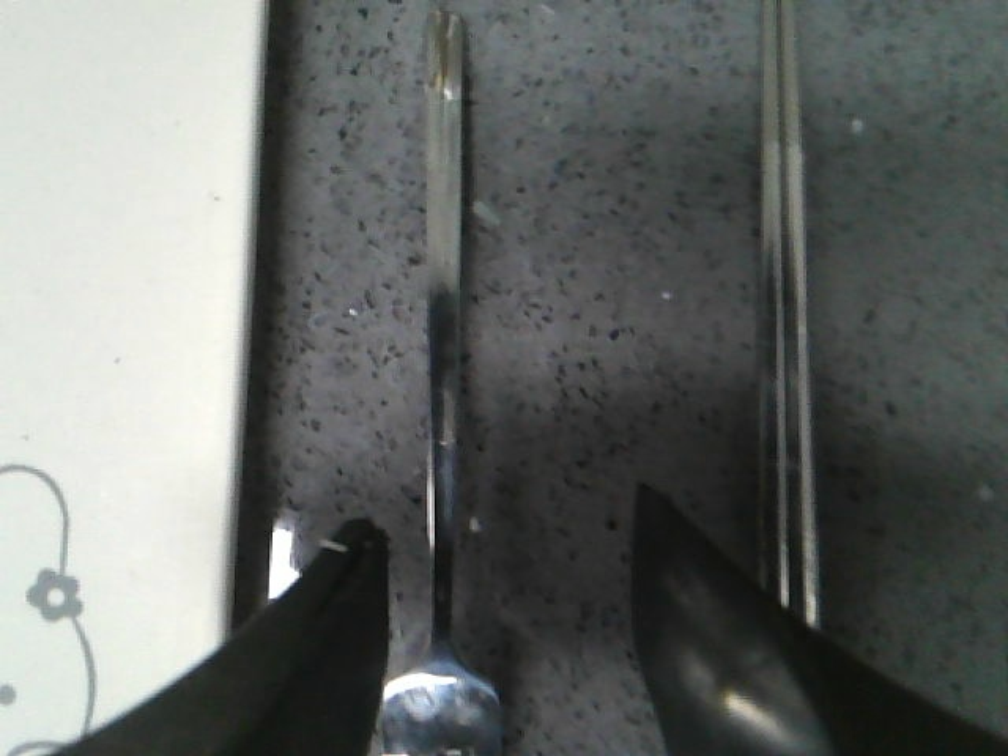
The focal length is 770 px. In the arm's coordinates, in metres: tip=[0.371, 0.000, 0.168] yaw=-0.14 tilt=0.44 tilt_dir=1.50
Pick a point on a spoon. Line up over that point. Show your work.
Spoon: at (438, 707)
Spot straight below the gripper: (525, 522)
Gap right in the picture: about -0.019 m
Gap up in the picture: about -0.037 m
Picture right, in the arm's axes = (cos(yaw), sin(yaw)) = (cos(-0.14), sin(-0.14)) = (0.990, -0.140)
Picture up, in the arm's axes = (-sin(yaw), cos(yaw)) = (0.140, 0.990)
Move = gap right * picture right + gap up * picture up = -0.019 * (0.990, -0.140) + (-0.037) * (0.140, 0.990) = (-0.024, -0.034) m
New position = tip + move = (0.371, 0.000) + (-0.024, -0.034) = (0.347, -0.034) m
Distance to move = sqrt((-0.024)^2 + (-0.034)^2) = 0.042 m
Lined up before moving (within 0.02 m)? 0.042 >= 0.02, so no
